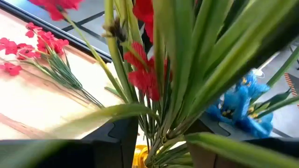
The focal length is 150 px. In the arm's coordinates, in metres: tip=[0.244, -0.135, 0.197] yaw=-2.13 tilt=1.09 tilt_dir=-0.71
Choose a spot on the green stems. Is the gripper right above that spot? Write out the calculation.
Green stems: at (163, 93)
Where the gripper would land: (163, 108)
Gap right in the image ~ -0.010 m
Gap up in the image ~ -0.006 m, ignoring height (the point only appears above the landing spot because of the viewpoint)
Image right, in the arm's axes = (cos(yaw), sin(yaw)) = (cos(-2.13), sin(-2.13)) = (-0.531, -0.848)
Image up, in the arm's axes = (-sin(yaw), cos(yaw)) = (0.848, -0.531)
Move = gap right * image right + gap up * image up = -0.010 * (-0.531, -0.848) + (-0.006) * (0.848, -0.531) = (0.000, 0.012) m
Goal = tip + move = (0.244, -0.135) + (0.000, 0.012) = (0.244, -0.123) m
Distance to move = sqrt(0.000**2 + 0.012**2) = 0.012 m
Lined up (within 0.02 m)? 0.012 < 0.02, so yes
